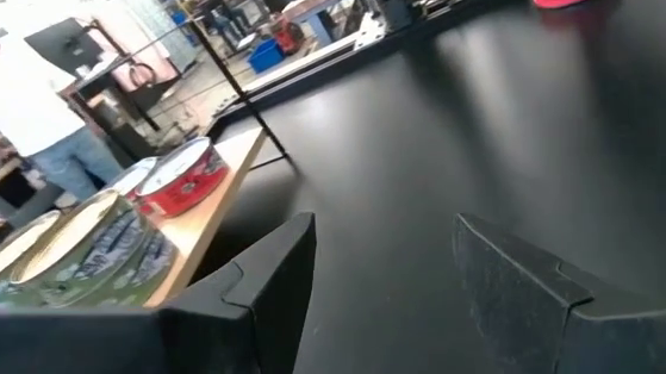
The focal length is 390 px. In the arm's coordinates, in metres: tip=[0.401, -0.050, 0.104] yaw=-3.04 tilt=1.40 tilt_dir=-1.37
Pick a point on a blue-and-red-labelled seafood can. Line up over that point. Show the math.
Blue-and-red-labelled seafood can: at (191, 170)
Spot straight below the gripper: below the image
Gap right in the image ≈ -0.196 m
Gap up in the image ≈ 0.214 m
Image right, in the arm's axes = (cos(yaw), sin(yaw)) = (cos(-3.04), sin(-3.04)) = (-0.995, -0.101)
Image up, in the arm's axes = (-sin(yaw), cos(yaw)) = (0.101, -0.995)
Move = gap right · image right + gap up · image up = -0.196 · (-0.995, -0.101) + 0.214 · (0.101, -0.995) = (0.217, -0.193) m
New position = tip + move = (0.401, -0.050) + (0.217, -0.193) = (0.618, -0.243) m
Distance to move = √(0.217² + (-0.193)²) = 0.290 m
Already lined up (within 0.02 m)? 0.290 ≥ 0.02, so no
